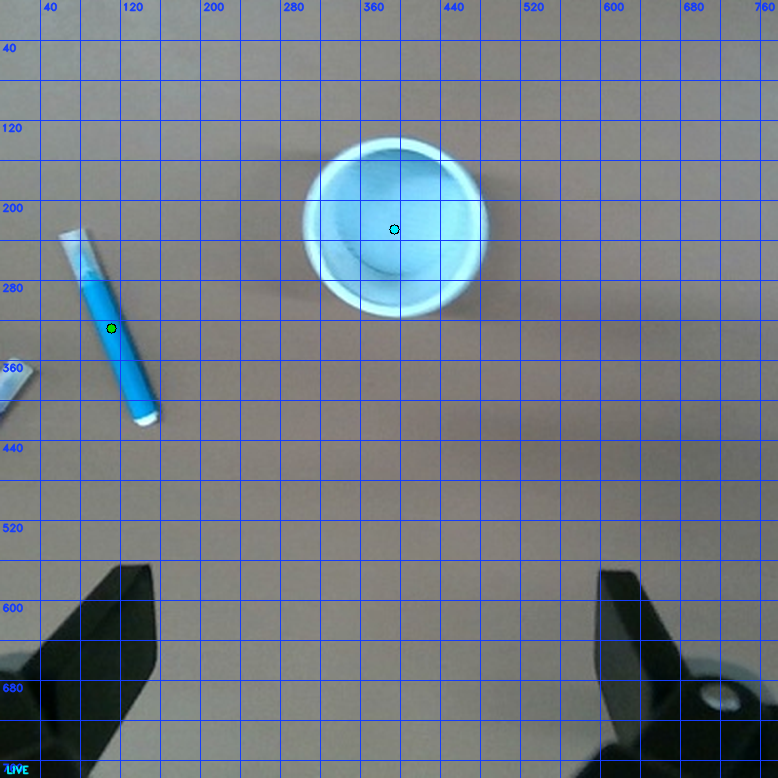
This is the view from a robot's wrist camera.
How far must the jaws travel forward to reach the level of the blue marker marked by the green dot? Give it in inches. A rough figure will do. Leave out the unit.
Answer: 13
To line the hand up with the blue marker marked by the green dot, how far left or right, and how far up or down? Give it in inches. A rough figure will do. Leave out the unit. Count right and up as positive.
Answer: [-8, 1]
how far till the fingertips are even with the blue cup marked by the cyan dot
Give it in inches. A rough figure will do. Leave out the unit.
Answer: 13
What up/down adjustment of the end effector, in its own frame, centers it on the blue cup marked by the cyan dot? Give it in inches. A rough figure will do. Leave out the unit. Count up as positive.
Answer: 3
